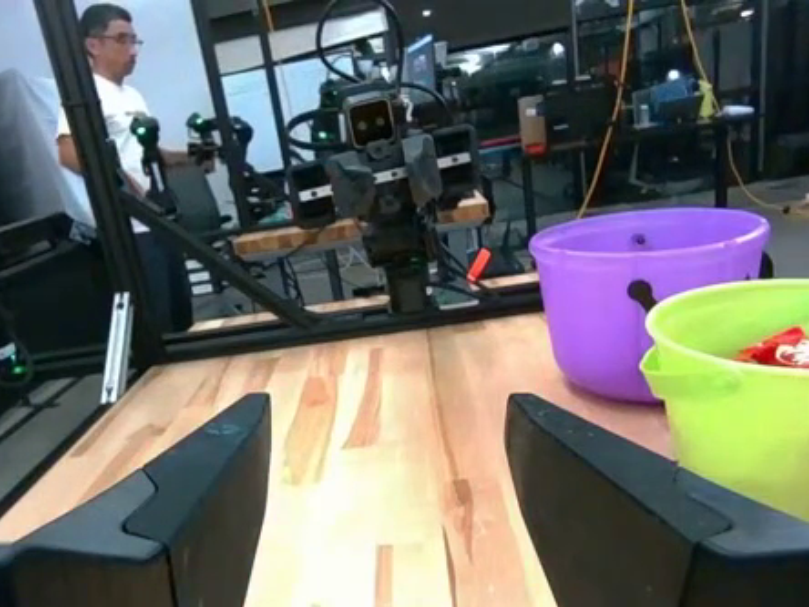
<question>Figure out whether the red wrapper near (x=789, y=352) lies left or right of the hand.</question>
<answer>right</answer>
<question>Would the red wrapper near (x=789, y=352) remain out ahead of the end effector after it moves 50 cm forward?</question>
<answer>no</answer>
